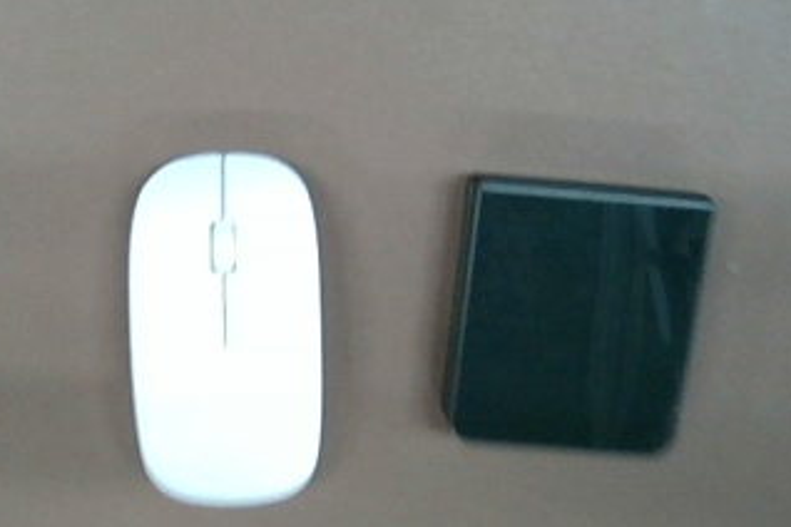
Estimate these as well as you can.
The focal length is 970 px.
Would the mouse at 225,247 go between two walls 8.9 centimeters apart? yep
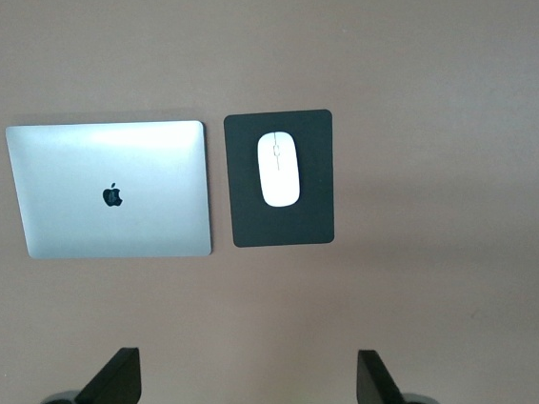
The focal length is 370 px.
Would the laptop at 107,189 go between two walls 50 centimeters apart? yep
